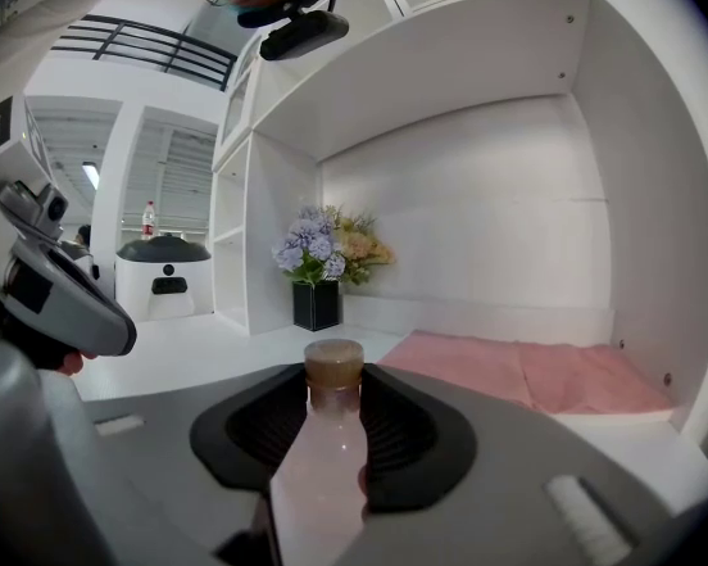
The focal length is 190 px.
Q1. What distance is the point at (502, 161) from the camera at? (in millimeters) No need to be exact.
A1. 334

Q2. Say the depth of the container at pixel (334, 379). (in millimeters) No need to be exact.
A2. 93

